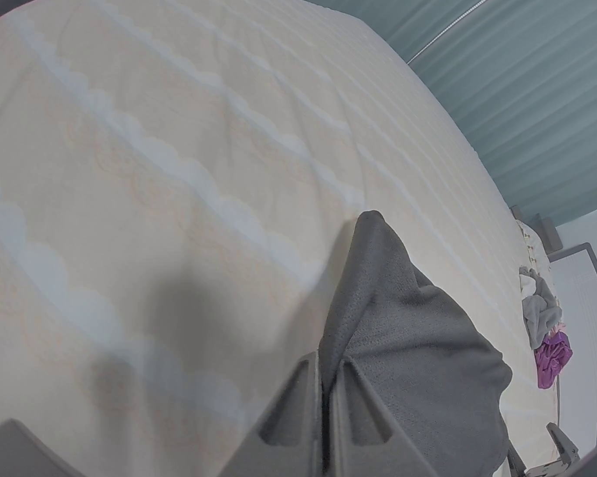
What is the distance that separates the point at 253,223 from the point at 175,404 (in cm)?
8.9

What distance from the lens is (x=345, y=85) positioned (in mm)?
267

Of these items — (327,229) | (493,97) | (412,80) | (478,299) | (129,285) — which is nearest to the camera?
(129,285)

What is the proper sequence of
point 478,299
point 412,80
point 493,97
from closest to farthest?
point 478,299 → point 412,80 → point 493,97

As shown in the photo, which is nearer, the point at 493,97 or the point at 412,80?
the point at 412,80

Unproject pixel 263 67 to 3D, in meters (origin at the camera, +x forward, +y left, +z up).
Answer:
(0.182, 0.036, 0.159)

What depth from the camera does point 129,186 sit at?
0.296 feet

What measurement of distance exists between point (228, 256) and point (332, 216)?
0.259ft

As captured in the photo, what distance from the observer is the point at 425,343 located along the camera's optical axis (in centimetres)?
14.7

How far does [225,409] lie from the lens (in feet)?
0.253

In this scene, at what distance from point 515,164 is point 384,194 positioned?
5.594ft

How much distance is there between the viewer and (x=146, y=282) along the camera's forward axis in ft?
0.266

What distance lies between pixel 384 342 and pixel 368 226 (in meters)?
0.078

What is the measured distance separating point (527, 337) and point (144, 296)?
75.7 centimetres

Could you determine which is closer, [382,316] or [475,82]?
[382,316]

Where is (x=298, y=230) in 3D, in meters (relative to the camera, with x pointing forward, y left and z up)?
(0.133, 0.000, 0.005)

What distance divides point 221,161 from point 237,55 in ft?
0.438

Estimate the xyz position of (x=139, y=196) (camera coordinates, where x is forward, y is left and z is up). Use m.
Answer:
(0.091, 0.072, 0.019)

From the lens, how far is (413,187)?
0.818 ft

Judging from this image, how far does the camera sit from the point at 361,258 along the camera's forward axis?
0.439 ft

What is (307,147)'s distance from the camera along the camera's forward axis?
0.166m

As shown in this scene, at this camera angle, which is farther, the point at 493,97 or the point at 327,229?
the point at 493,97

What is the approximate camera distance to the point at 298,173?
0.492 ft
